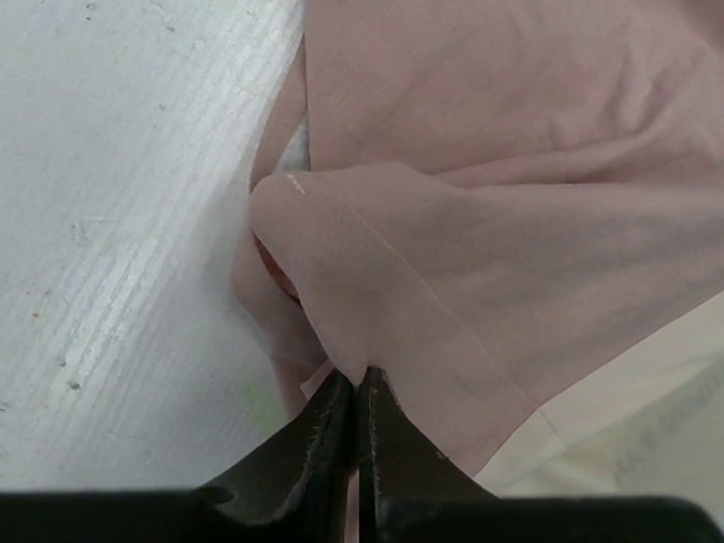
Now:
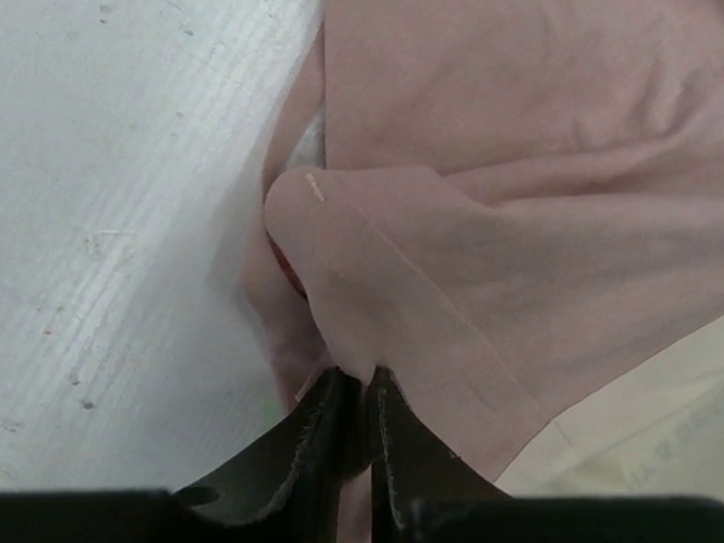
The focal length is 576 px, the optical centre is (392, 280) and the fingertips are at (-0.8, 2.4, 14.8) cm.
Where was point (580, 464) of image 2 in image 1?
[566, 452]
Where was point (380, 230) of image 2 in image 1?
[364, 219]
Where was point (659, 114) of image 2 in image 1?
[630, 112]
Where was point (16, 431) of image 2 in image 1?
[5, 411]
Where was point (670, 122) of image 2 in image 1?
[640, 120]
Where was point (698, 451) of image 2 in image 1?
[683, 440]
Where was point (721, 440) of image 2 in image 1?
[702, 428]
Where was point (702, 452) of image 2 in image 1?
[687, 441]
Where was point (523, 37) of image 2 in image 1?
[495, 44]
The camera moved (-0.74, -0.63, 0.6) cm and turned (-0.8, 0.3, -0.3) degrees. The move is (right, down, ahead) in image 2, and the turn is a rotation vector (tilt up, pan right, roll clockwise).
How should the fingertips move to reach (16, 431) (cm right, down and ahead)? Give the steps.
In image 1: (5, 411)
Lens distortion: small
With the camera's turn undone = (5, 411) rotated by (0.8, -0.3, 0.3) degrees = (1, 401)
Disparity in y = 401 - 431 = -30 px
Pixels from centre = 401 - 280 = 121 px
Depth = (focal length * move down - pixels from centre * move ahead) / disparity = (576 * (-0.63) - 121 * 0.6) / (-30) = (-362.88 - 72.6) / (-30) = -435.48 / (-30) = 14.5 cm
Right of the camera: about -9.6 cm
Down from the camera: about 3.9 cm
Offset = (right, down, depth) - fingertips = (-9.6, 3.9, 14.5) - (-0.8, 2.4, 14.8) = (-8.8, 1.5, -0.3) cm
Would closing now pinch that exact spot? no
